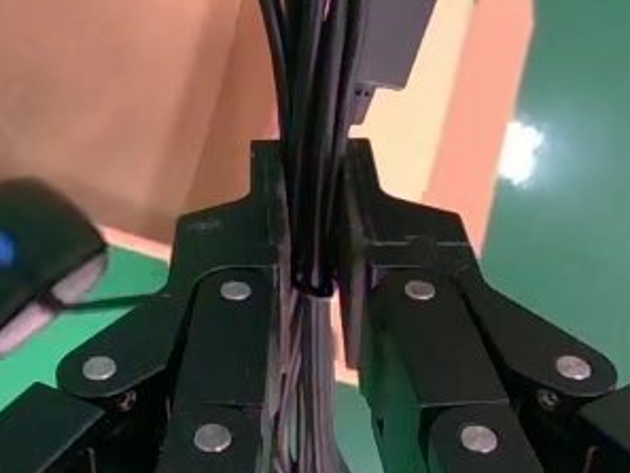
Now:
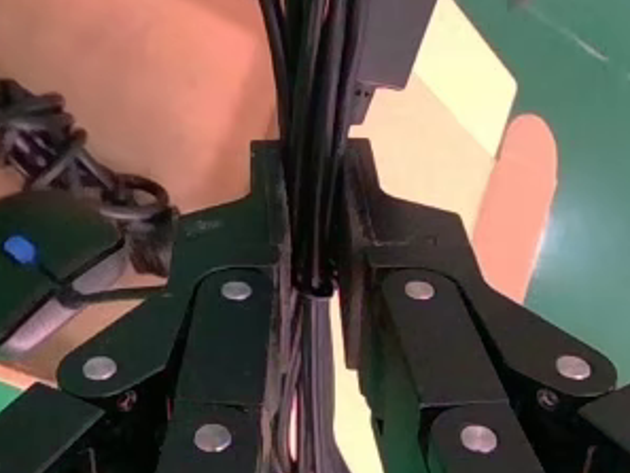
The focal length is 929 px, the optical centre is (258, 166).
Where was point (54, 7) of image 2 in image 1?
out of view
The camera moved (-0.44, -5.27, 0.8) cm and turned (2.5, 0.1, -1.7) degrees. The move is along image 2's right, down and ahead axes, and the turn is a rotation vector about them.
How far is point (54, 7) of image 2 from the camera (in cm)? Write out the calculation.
Same point in image 1: out of view, so can't triangulate
Depth ≈ 44.1 cm
